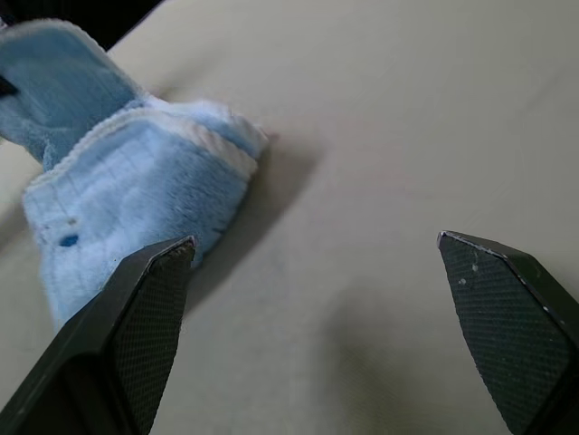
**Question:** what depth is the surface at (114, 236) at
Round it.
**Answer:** 6 inches

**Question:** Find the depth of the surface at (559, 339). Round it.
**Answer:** 2 inches

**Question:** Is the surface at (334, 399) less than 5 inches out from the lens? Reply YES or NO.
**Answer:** YES

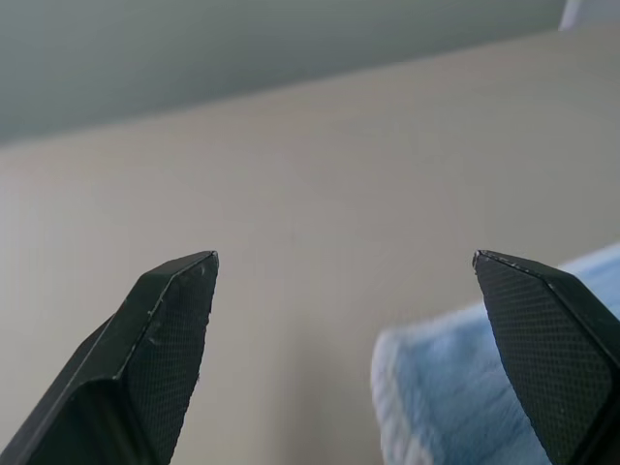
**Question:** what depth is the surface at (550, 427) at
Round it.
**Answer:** 3 inches

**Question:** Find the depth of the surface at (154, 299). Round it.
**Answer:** 3 inches

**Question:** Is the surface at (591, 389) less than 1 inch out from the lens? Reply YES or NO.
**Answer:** NO

